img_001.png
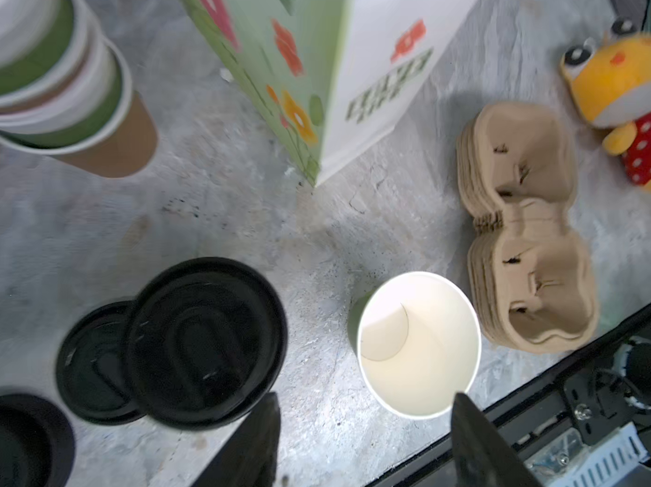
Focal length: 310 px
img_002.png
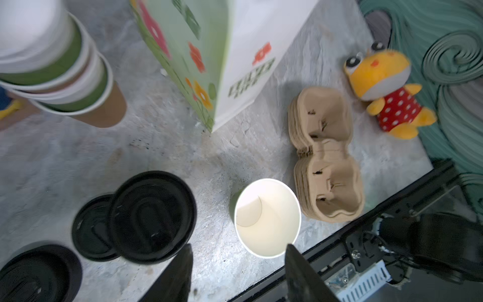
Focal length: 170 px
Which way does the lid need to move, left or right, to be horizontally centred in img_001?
right

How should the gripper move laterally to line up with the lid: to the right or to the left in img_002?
left

